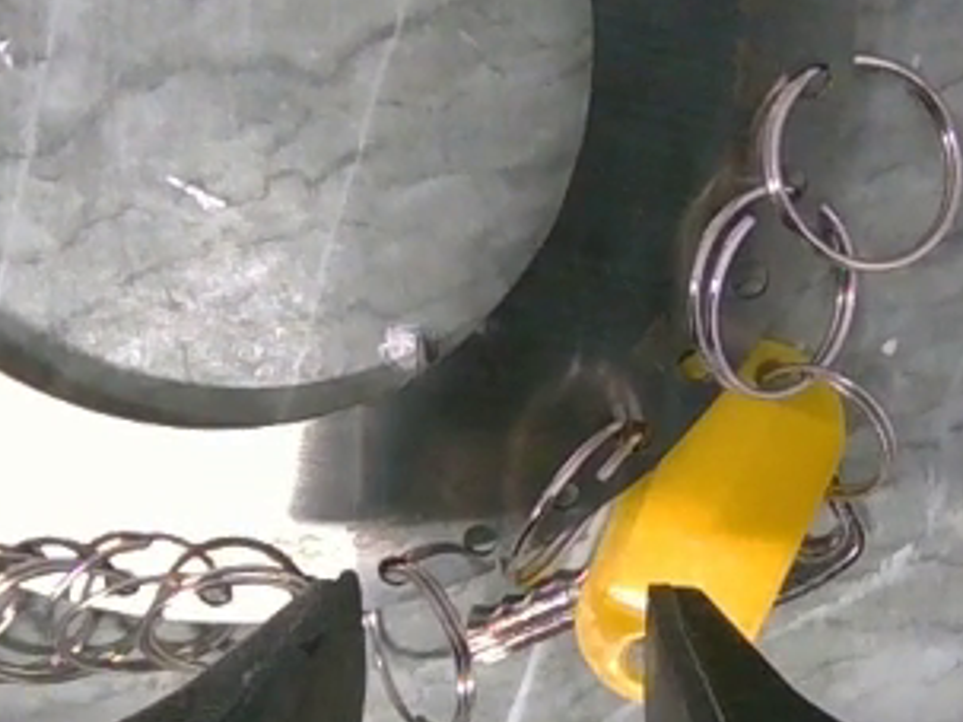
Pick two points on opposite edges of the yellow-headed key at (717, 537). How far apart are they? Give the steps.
Real span: about 2.0 cm
Edges: (627, 492), (786, 572)
Span in pixels = sqrt((786 - 627)^2 + (572 - 492)^2) = 178 px
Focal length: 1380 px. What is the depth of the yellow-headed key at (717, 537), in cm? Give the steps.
Depth = focal length * real span / span in pixels = 1380 * 2.0 / 178 = 15.5 cm
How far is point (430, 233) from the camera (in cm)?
15.5
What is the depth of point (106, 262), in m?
0.158
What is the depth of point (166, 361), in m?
0.163
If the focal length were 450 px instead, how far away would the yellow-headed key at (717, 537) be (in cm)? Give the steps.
Depth = focal length * real span / span in pixels = 450 * 2.0 / 178 = 5.1 cm
